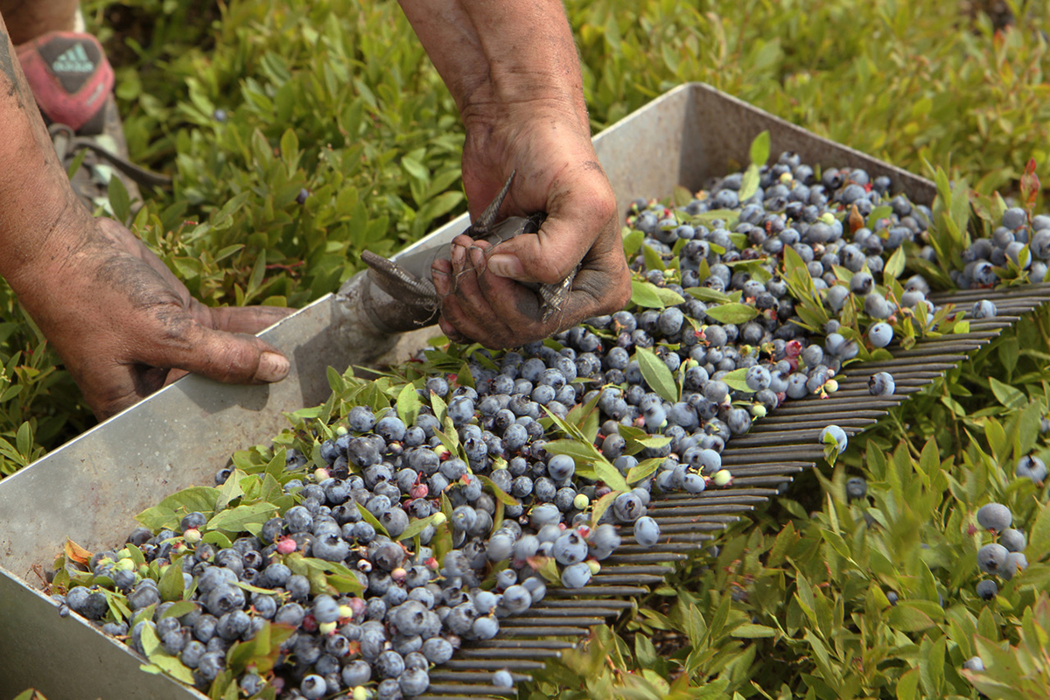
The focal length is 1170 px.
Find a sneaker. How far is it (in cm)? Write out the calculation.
Pixel: (82, 114)
Edges: (46, 33), (130, 199)
Size in the image = √((130 − 46)² + (199 − 33)²) = 186 px
Actual size ≈ 11.5 cm
Depth = focal length × actual size / size in the image = 1170 × 11.5 / 186 = 72.3 cm
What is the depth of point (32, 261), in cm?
50.8
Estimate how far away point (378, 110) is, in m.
0.740
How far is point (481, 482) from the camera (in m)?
0.481
